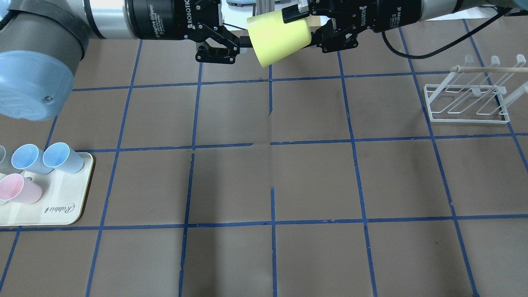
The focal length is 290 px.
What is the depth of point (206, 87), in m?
0.98
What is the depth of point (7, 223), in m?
0.82
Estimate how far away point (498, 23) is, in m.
1.03
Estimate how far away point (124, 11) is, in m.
0.35
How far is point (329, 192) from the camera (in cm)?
81.0
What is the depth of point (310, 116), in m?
0.91
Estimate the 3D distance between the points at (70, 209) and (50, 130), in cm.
30.0
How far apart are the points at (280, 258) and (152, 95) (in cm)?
67.6
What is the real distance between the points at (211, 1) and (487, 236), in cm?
85.3
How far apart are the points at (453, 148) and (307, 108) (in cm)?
44.2
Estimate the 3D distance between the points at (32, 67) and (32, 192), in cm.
71.1
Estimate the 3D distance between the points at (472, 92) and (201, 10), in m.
0.73
